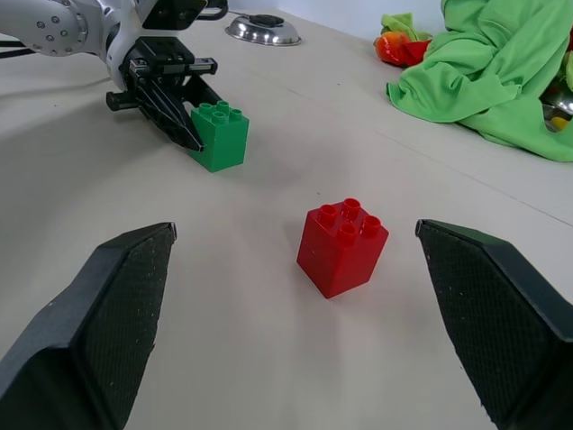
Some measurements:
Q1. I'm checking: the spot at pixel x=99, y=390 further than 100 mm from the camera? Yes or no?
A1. no

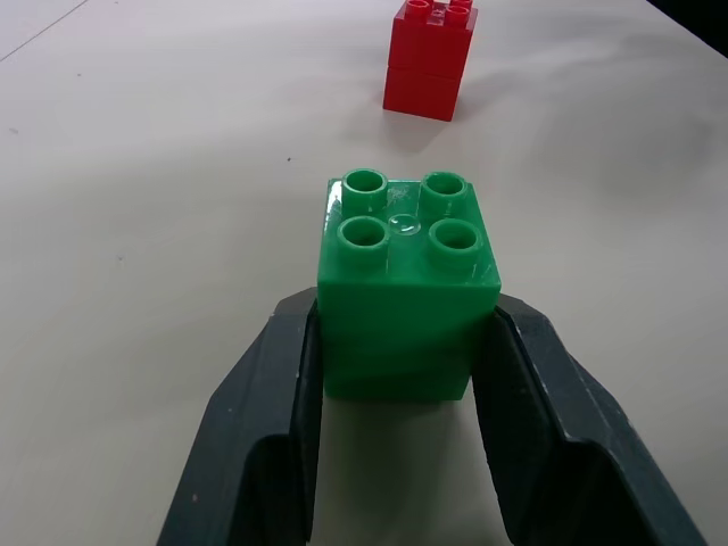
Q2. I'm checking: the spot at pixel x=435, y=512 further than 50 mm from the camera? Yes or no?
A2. yes

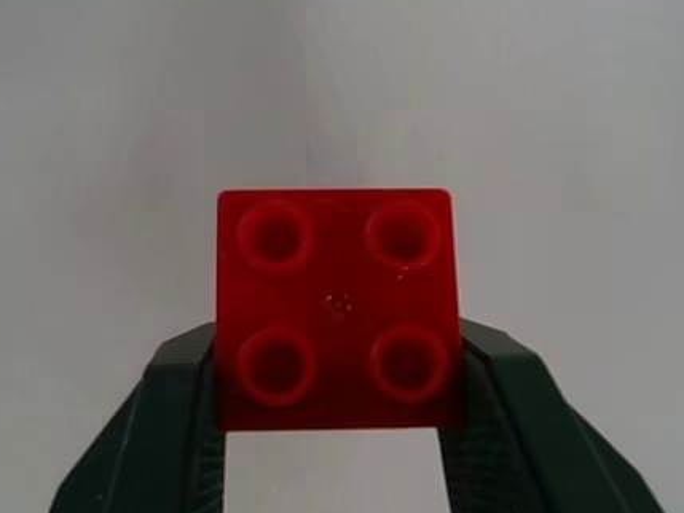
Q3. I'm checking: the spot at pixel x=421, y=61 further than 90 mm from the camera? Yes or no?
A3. yes

